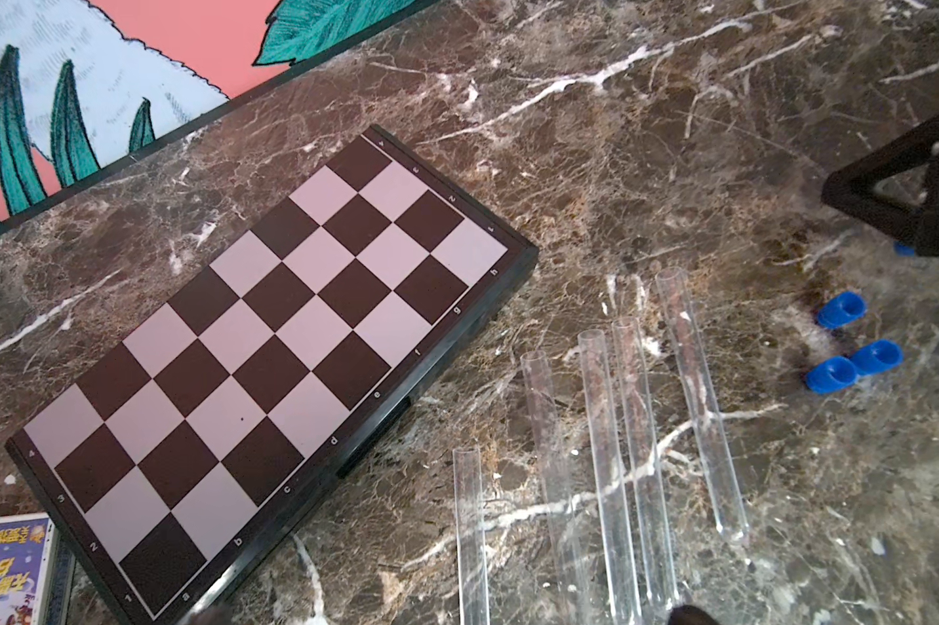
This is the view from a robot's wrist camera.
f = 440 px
The chessboard is approximately 14.5cm in width.
The physical length of the chessboard comes to roughly 27.8cm.
